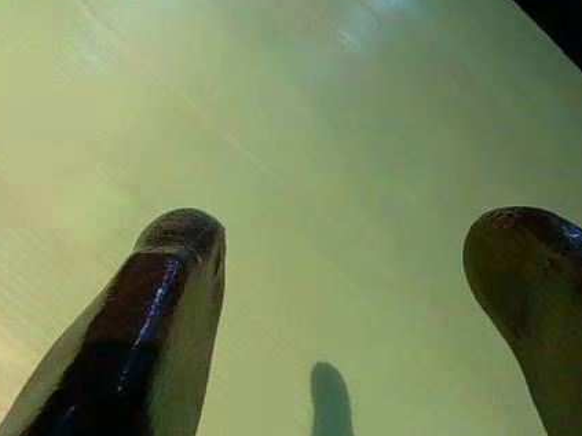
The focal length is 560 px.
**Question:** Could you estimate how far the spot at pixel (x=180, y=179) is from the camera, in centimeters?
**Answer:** 19.3 cm.

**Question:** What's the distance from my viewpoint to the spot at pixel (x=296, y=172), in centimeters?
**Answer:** 22.6 cm.

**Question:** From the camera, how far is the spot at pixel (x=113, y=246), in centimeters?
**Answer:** 16.6 cm.

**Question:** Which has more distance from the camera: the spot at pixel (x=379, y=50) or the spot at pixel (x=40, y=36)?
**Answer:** The spot at pixel (x=379, y=50).

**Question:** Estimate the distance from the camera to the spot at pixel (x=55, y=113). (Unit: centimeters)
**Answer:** 17.9 cm.

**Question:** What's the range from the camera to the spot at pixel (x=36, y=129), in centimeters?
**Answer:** 17.3 cm.

